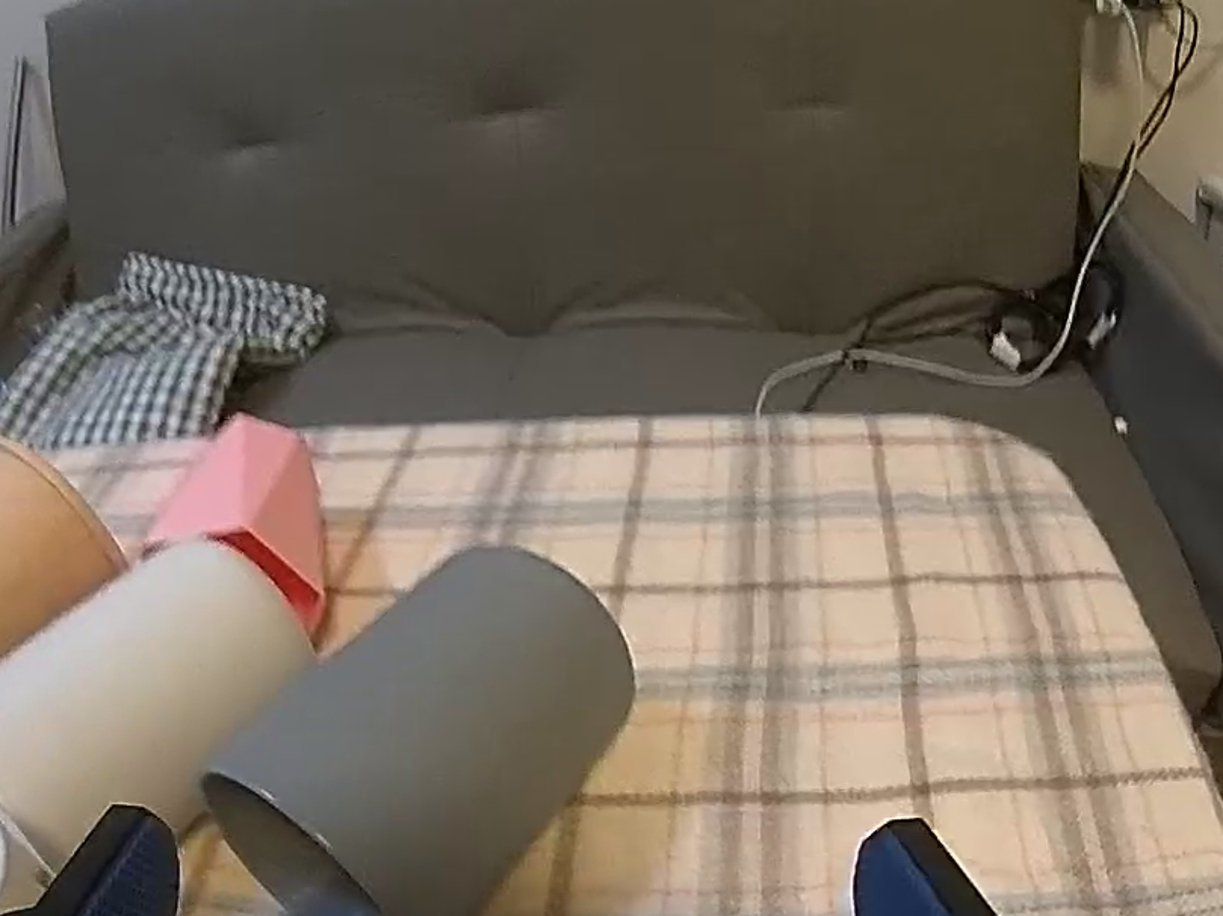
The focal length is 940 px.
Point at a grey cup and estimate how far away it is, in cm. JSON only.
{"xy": [389, 786], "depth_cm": 19.1}
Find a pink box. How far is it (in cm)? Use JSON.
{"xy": [247, 493], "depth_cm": 29.5}
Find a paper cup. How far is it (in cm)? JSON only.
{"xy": [3, 547], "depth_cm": 27.4}
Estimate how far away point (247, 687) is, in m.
0.247
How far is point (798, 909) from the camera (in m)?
0.222
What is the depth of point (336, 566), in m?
0.355
